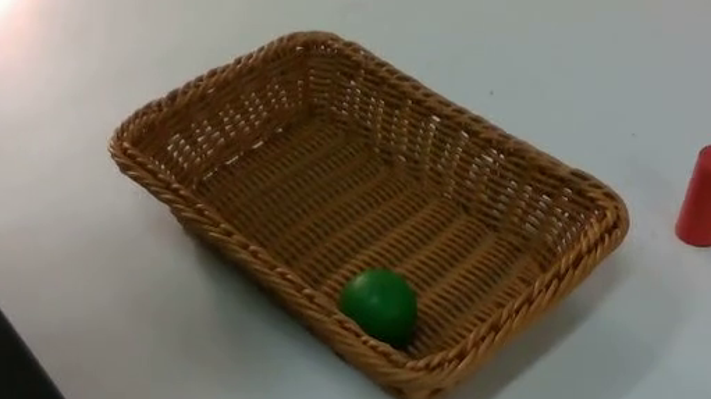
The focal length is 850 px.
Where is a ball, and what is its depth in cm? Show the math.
Pixel: (380, 305)
Edge pixels: (354, 278), (415, 331)
Apparent size = sqrt((415 - 354)**2 + (331 - 278)**2) = 81 px
Real size ~ 4.5 cm
Depth = focal length * real size / apparent size = 850 * 4.5 / 81 = 47.2 cm
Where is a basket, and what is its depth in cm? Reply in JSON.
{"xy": [477, 128], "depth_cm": 53.6}
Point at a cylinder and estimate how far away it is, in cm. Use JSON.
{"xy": [710, 196], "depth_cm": 51.5}
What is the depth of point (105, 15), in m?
0.765
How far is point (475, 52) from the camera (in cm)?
70.7
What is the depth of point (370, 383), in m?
0.481
